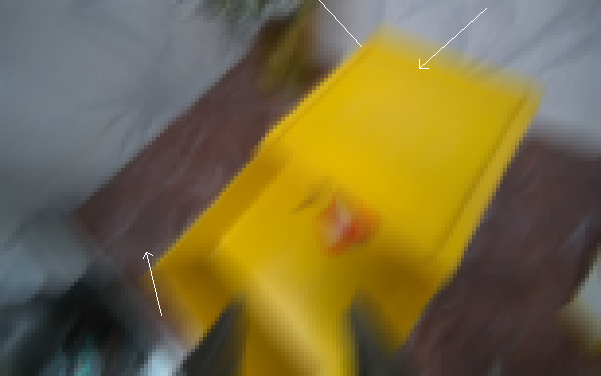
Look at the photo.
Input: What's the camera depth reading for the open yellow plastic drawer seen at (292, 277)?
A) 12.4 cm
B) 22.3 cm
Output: B)
